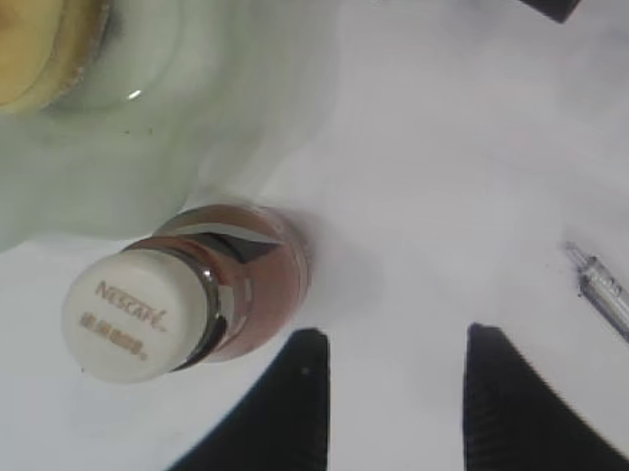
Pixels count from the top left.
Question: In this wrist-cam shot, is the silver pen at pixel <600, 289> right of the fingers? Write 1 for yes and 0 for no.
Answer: 1

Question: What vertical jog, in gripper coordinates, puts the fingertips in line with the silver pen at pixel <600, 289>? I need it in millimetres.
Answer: 85 down

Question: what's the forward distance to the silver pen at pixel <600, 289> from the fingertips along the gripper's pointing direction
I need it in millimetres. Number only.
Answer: 187

